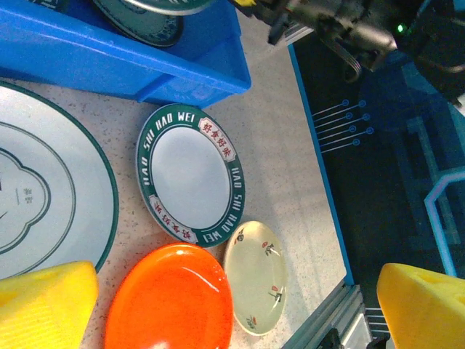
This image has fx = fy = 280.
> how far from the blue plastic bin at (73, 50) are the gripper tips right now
About 20.4 centimetres
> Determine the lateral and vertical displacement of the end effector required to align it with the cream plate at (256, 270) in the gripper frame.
Right: 2.9 centimetres, down: 24.5 centimetres
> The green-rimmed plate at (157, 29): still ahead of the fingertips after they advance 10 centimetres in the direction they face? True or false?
True
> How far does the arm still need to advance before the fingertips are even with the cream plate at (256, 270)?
About 24.2 centimetres
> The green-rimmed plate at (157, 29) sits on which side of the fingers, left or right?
Left
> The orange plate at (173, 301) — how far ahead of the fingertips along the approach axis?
About 13.3 centimetres
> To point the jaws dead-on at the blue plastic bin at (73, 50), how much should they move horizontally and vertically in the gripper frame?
Left: 12.0 centimetres, up: 6.0 centimetres
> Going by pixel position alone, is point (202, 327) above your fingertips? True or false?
False
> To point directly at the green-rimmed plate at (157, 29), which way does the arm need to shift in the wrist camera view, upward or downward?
Up
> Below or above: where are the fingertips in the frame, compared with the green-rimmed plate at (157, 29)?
Below
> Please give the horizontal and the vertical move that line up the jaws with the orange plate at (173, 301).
Left: 6.5 centimetres, down: 17.9 centimetres
